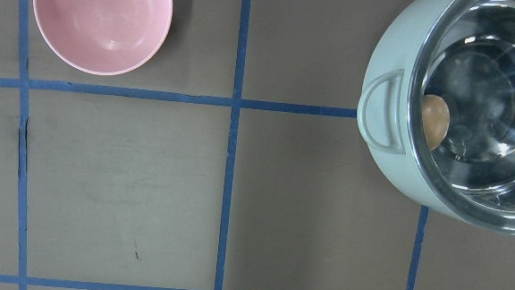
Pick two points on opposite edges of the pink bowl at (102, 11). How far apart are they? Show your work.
Real size ≈ 13.0 cm
Edges: (36, 17), (171, 17)
Size in the image = 171 − 36 = 135 px
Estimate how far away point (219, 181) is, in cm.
49.0
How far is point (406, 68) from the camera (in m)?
0.36
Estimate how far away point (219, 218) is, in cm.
49.8
